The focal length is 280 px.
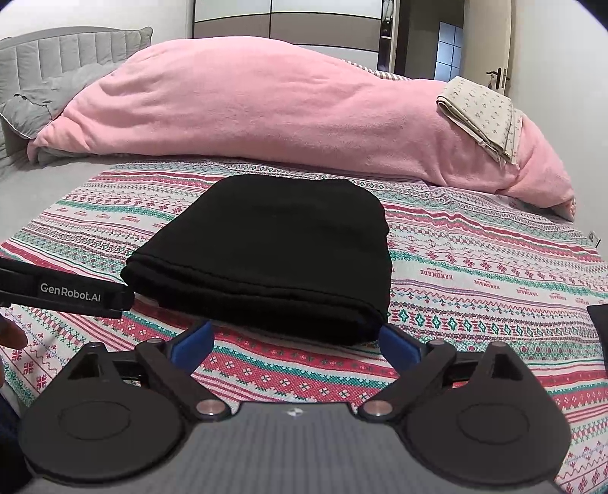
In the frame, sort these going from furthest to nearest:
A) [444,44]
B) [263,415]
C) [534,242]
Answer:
1. [444,44]
2. [534,242]
3. [263,415]

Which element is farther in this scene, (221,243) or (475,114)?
(475,114)

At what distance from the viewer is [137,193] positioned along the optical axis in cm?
43.8

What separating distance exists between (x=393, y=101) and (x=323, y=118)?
155 millimetres

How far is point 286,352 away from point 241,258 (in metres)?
0.089

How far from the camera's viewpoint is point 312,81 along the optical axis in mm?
527

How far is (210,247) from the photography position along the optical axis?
25.4 centimetres

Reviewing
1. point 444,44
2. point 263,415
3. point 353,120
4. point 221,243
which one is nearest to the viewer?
point 263,415

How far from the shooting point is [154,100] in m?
0.544

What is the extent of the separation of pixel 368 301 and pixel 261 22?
7.930 ft

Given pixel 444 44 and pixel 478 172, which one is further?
pixel 444 44

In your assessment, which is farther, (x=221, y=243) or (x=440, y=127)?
(x=440, y=127)

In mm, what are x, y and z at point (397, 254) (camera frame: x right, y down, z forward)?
(121, -5, 325)

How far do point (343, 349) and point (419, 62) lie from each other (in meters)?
3.817

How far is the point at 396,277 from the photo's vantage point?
0.292 m

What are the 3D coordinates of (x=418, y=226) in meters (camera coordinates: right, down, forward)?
(0.176, -0.045, 0.380)

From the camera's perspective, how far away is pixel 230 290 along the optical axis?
8.47 inches

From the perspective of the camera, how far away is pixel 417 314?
24.9 cm

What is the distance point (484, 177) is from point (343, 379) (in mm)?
507

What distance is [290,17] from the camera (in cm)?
159.7

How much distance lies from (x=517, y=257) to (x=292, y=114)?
0.478m

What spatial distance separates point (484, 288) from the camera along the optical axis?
0.279 meters

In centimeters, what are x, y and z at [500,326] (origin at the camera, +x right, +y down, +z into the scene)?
(21.3, 7.2, 23.3)
